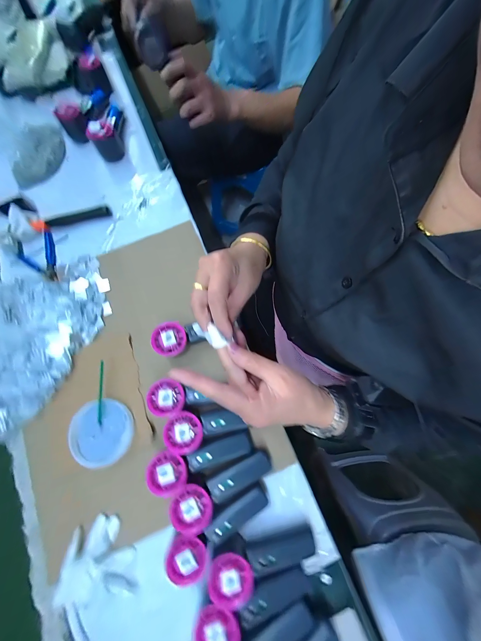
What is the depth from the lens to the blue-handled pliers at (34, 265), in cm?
45.5
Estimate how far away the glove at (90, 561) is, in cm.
32.3
